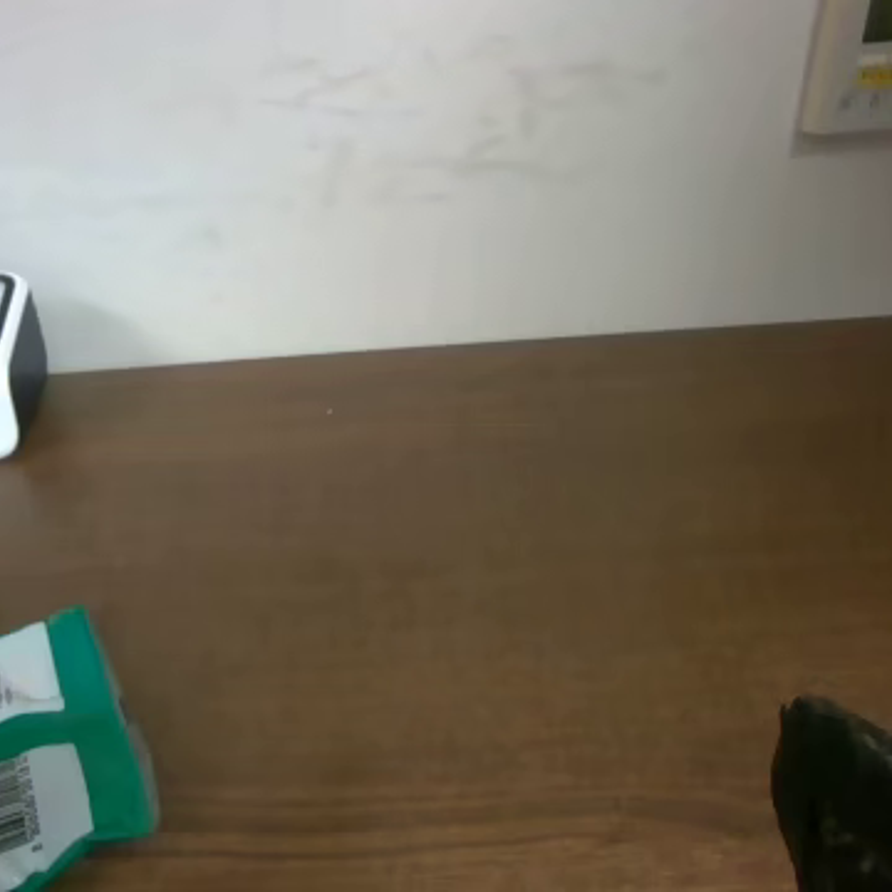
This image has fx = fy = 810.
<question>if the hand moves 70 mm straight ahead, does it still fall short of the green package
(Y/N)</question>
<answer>Y.</answer>
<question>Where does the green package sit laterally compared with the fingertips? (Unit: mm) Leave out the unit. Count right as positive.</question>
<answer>-98</answer>
